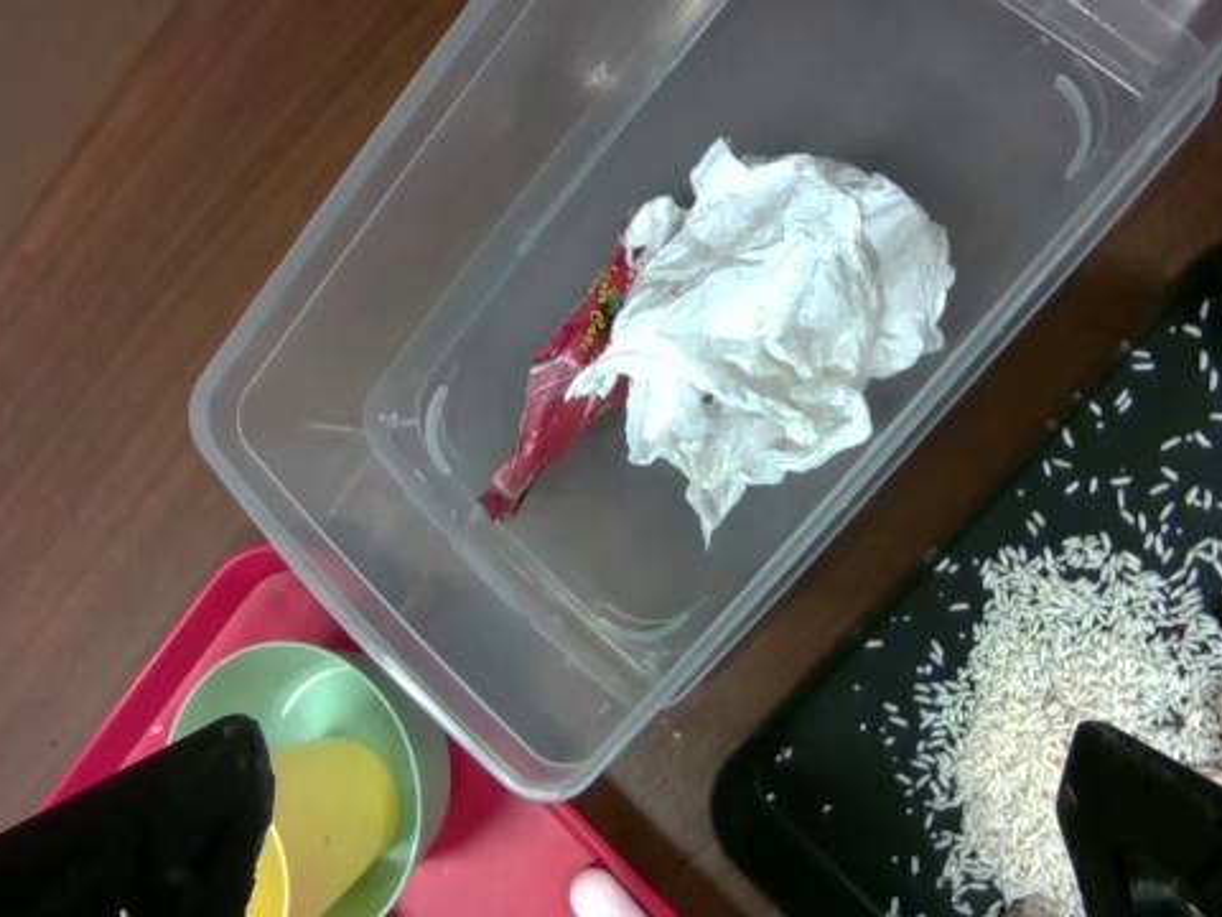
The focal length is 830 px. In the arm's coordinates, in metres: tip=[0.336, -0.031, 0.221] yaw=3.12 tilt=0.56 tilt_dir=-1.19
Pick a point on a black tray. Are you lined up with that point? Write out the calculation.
Black tray: pixel (821, 831)
Spot straight below the gripper: (813, 594)
Error right in the image ≈ 0.002 m
Error up in the image ≈ -0.089 m
Image right, in the arm's axes = (cos(yaw), sin(yaw)) = (cos(3.12), sin(3.12)) = (-1.000, 0.022)
Image up, in the arm's axes = (-sin(yaw), cos(yaw)) = (-0.022, -1.000)
Move = error right * image right + error up * image up = 0.002 * (-1.000, 0.022) + (-0.089) * (-0.022, -1.000) = (0.000, 0.089) m
Target = tip + move = (0.336, -0.031) + (0.000, 0.089) = (0.336, 0.058) m
Length of the move = sqrt(0.000^2 + 0.089^2) = 0.089 m
Lined up (within 0.02 m)? 0.089 >= 0.02, so no
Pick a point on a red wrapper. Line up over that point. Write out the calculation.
Red wrapper: pixel (556, 419)
Spot straight below the gripper: (813, 594)
Error right in the image ≈ -0.099 m
Error up in the image ≈ 0.069 m
Image right, in the arm's axes = (cos(yaw), sin(yaw)) = (cos(3.12), sin(3.12)) = (-1.000, 0.022)
Image up, in the arm's axes = (-sin(yaw), cos(yaw)) = (-0.022, -1.000)
Move = error right * image right + error up * image up = -0.099 * (-1.000, 0.022) + 0.069 * (-0.022, -1.000) = (0.097, -0.071) m
Target = tip + move = (0.336, -0.031) + (0.097, -0.071) = (0.433, -0.102) m
Length of the move = sqrt(0.097^2 + (-0.071)^2) = 0.120 m
Already lined up (within 0.02 m)? 0.120 >= 0.02, so no
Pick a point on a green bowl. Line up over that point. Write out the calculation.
Green bowl: pixel (283, 683)
Spot straight below the gripper: (813, 594)
Error right in the image ≈ -0.215 m
Error up in the image ≈ -0.040 m
Image right, in the arm's axes = (cos(yaw), sin(yaw)) = (cos(3.12), sin(3.12)) = (-1.000, 0.022)
Image up, in the arm's axes = (-sin(yaw), cos(yaw)) = (-0.022, -1.000)
Move = error right * image right + error up * image up = -0.215 * (-1.000, 0.022) + (-0.040) * (-0.022, -1.000) = (0.216, 0.035) m
Target = tip + move = (0.336, -0.031) + (0.216, 0.035) = (0.552, 0.004) m
Length of the move = sqrt(0.216^2 + 0.035^2) = 0.219 m
Already lined up (within 0.02 m)? 0.219 >= 0.02, so no
